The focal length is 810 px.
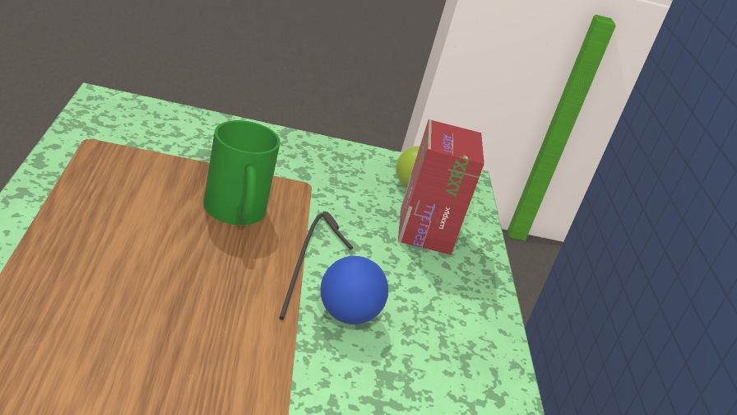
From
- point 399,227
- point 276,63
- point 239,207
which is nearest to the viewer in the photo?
point 239,207

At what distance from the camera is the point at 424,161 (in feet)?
2.890

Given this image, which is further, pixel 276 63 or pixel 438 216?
pixel 276 63

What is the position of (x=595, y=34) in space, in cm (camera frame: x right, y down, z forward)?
(54.1, -41.3, 193.0)

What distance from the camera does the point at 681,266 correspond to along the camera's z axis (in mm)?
865

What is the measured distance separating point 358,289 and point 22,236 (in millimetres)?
333

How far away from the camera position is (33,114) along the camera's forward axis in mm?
2195

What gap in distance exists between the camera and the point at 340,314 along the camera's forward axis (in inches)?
30.25

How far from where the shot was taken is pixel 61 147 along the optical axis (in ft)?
3.067

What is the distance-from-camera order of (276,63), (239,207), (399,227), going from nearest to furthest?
(239,207), (399,227), (276,63)

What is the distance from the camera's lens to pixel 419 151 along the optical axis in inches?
36.98

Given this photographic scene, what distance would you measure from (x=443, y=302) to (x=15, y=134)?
1.609m

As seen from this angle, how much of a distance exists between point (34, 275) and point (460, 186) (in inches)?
17.47

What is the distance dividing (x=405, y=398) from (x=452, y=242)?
9.80 inches

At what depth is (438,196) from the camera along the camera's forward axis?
0.902 meters

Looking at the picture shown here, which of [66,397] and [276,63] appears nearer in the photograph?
[66,397]

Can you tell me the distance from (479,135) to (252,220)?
277 mm

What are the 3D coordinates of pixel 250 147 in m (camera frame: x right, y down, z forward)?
(-0.133, -0.067, 0.911)

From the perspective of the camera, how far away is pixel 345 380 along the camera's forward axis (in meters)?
0.733

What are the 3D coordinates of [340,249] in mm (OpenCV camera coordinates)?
(-31, 47, 899)

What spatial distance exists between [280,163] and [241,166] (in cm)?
17.9

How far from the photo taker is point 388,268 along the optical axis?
89.0 cm
